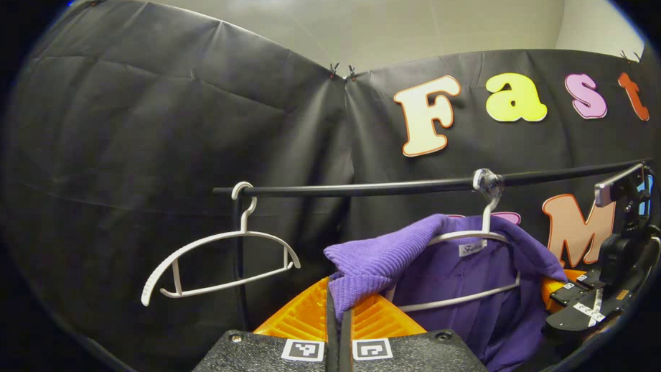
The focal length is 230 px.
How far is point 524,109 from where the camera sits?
0.52 meters

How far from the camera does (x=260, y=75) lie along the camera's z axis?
668mm

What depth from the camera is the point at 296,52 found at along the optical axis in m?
0.83

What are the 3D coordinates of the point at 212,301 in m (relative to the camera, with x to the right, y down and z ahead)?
(-0.317, 0.359, 0.489)

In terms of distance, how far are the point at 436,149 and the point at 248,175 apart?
1.992 feet

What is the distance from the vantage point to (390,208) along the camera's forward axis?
0.79 meters

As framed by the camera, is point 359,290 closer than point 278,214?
Yes

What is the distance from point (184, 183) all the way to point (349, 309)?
508 millimetres

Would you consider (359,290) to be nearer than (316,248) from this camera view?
Yes

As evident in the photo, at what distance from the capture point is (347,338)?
7.4cm

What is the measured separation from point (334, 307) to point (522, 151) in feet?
2.45

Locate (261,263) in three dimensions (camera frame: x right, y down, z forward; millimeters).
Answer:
(-193, 250, 591)

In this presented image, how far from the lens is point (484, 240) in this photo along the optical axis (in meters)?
0.21

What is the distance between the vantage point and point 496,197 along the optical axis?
0.768 feet

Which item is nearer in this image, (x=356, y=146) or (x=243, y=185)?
(x=243, y=185)

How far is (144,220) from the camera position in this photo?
37.4cm

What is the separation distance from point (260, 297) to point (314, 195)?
1.554ft
